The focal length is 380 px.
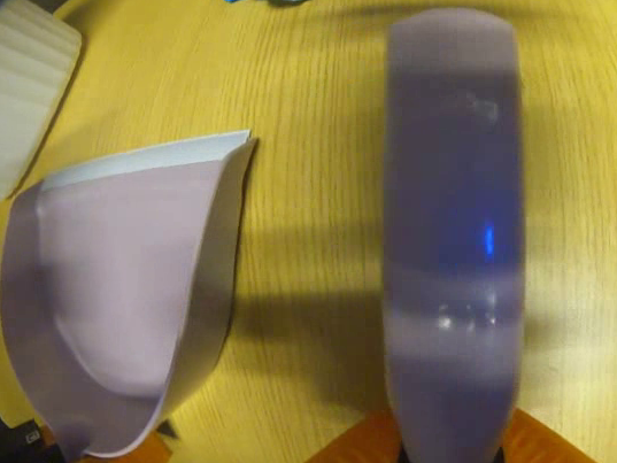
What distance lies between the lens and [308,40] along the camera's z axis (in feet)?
0.478

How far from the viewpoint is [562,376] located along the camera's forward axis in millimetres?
103

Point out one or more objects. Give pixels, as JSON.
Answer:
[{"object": "broom", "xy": [453, 220]}]

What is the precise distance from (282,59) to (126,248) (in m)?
0.129

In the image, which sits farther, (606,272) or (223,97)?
(223,97)

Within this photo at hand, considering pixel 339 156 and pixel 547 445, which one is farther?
pixel 339 156

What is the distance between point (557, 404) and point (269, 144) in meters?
0.167

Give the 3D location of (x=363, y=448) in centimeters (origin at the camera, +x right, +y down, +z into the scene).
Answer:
(1.1, 7.2, 9.2)

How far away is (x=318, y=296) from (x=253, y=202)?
5.1cm

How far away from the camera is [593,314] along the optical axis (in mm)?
100

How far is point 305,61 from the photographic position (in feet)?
0.480

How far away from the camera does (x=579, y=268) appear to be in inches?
4.03

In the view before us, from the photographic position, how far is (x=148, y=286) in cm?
17.7

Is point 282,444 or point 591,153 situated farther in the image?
point 282,444

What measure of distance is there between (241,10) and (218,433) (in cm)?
24.4

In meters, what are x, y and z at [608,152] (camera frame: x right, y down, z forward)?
(0.103, -0.036, 0.097)

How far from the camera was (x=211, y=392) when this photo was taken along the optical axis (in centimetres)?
16.6

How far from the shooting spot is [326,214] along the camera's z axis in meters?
0.141
